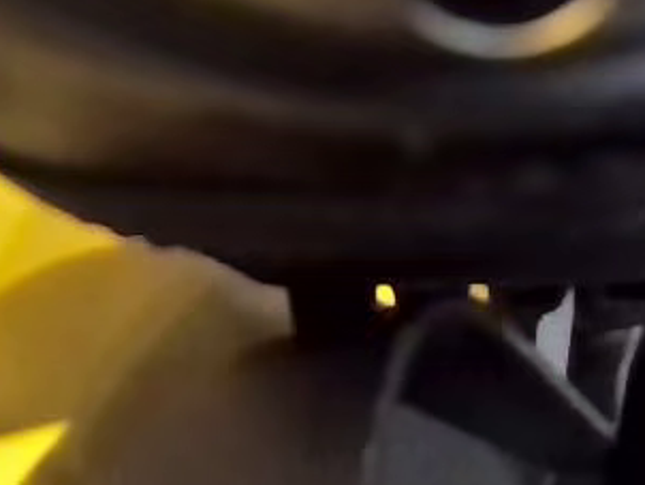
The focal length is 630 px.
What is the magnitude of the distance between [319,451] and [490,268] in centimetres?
2.3

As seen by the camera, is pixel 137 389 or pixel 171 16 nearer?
pixel 171 16

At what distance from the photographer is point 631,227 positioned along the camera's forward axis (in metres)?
0.048

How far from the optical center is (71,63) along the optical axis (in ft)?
0.148

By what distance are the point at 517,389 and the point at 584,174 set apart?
37 mm

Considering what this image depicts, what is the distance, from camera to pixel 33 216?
0.326ft

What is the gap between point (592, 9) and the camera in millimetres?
38

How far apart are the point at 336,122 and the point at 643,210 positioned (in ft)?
0.077

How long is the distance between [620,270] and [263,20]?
3.5cm

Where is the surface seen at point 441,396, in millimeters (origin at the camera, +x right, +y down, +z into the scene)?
(13, 17, 71)

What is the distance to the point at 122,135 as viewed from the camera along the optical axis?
0.159ft

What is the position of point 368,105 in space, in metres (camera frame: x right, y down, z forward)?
(0.003, -0.008, 0.043)

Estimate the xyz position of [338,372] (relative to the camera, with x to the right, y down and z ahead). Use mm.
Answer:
(1, 12, 61)

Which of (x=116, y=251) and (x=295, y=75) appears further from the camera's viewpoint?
(x=116, y=251)

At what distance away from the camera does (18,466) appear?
0.203 feet

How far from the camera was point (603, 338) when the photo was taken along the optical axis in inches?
4.11

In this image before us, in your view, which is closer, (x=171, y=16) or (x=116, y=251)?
(x=171, y=16)

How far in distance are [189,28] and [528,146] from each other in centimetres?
2.1

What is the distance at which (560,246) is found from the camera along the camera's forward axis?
0.052 meters

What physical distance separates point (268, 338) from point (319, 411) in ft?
0.038

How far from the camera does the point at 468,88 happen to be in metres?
0.041
